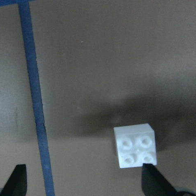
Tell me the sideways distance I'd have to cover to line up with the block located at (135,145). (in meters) right by 0.043 meters
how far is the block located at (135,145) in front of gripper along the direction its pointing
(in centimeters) about 0.6 centimeters
